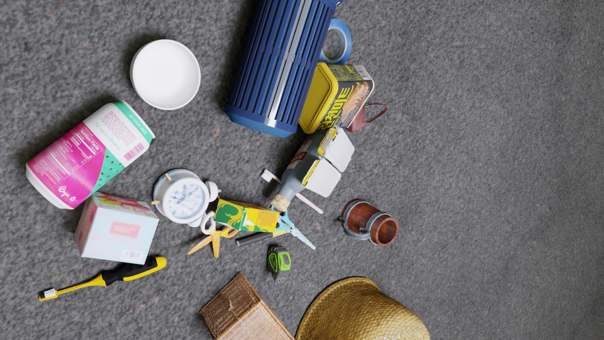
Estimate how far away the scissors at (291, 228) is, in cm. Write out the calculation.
Edges: (285, 211), (315, 249)
Actual size across the view ≈ 10.0 cm
Size in pixels = √((315 − 285)² + (249 − 211)²) = 48 px
Focal length ≈ 430 px
Distance = focal length × actual size ÷ size in pixels = 430 × 10.0 ÷ 48 = 89.6 cm
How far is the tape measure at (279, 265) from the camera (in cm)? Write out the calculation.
Edges: (277, 245), (277, 282)
Actual size across the view ≈ 7.5 cm
Size in pixels = 282 − 245 = 37 px
Distance = focal length × actual size ÷ size in pixels = 430 × 7.5 ÷ 37 = 87.2 cm
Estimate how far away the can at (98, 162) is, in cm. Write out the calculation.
Edges: (40, 193), (139, 115)
Actual size across the view ≈ 18.4 cm
Size in pixels = √((139 − 40)² + (193 − 115)²) = 126 px
Distance = focal length × actual size ÷ size in pixels = 430 × 18.4 ÷ 126 = 62.8 cm
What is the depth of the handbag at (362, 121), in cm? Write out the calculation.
Edges: (347, 130), (384, 104)
Actual size across the view ≈ 9.7 cm
Size in pixels = √((384 − 347)² + (130 − 104)²) = 45 px
Distance = focal length × actual size ÷ size in pixels = 430 × 9.7 ÷ 45 = 92.7 cm
